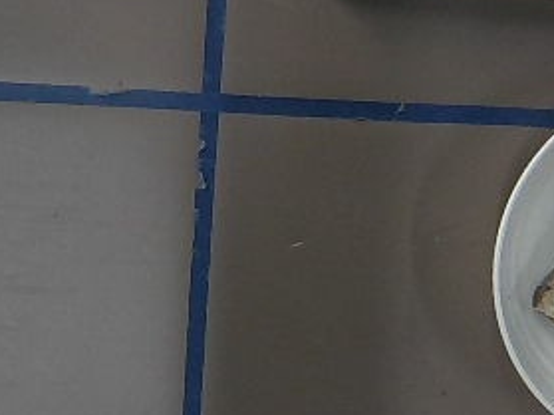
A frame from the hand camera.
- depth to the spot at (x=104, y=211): 49 cm
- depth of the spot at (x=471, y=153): 50 cm
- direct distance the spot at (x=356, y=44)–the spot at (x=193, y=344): 18 cm
